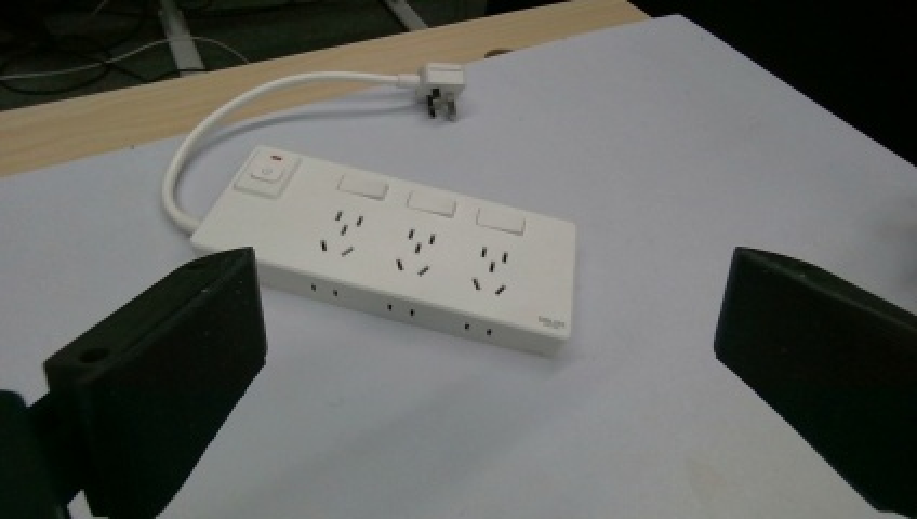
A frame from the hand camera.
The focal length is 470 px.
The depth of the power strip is 10.5 inches.
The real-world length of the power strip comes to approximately 8.3 inches.
